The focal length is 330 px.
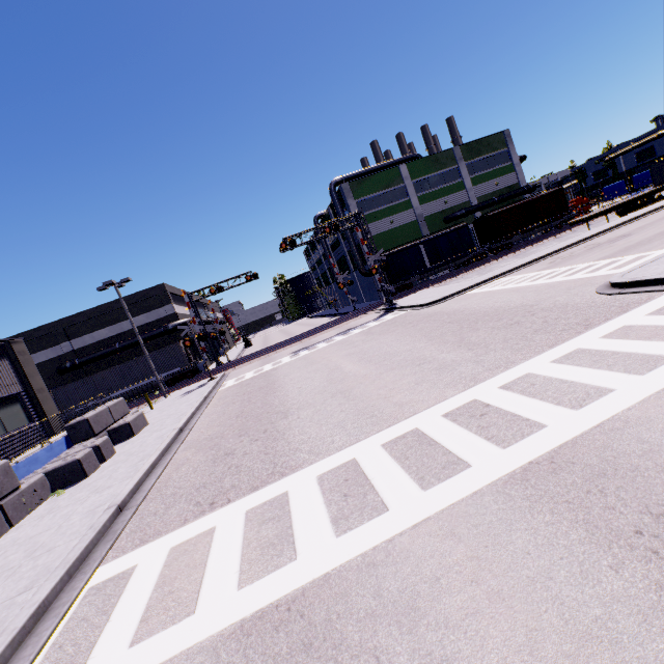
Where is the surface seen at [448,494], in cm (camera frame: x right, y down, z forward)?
(161, 223, 457)

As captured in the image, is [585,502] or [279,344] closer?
[585,502]

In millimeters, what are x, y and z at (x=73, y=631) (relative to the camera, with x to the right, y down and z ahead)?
(-3716, 4297, 4766)

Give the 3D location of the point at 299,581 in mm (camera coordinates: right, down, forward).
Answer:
(-402, 3071, 4086)

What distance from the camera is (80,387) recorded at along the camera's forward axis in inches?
1243

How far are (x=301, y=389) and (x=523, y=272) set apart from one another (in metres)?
16.9

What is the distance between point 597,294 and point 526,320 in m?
2.37

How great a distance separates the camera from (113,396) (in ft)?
105

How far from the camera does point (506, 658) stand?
2590 millimetres

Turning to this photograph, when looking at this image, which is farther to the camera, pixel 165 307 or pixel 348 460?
pixel 165 307

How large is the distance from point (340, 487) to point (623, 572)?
3756mm

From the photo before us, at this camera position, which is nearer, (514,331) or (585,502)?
(585,502)

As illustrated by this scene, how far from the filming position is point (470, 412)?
6523 mm

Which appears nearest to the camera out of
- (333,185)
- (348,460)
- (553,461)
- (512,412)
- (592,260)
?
(553,461)

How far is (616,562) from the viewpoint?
295cm

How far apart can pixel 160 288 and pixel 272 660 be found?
39.1 m

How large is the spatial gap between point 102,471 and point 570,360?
14.8m

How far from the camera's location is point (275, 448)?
8.52 metres

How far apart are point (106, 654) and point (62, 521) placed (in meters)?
6.01

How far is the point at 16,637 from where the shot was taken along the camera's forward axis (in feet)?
15.6

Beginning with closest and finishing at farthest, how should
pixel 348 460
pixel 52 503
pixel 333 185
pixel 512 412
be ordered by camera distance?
pixel 512 412 → pixel 348 460 → pixel 52 503 → pixel 333 185

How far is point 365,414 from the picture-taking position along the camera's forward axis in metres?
8.44

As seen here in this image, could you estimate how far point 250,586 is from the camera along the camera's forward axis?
14.1ft
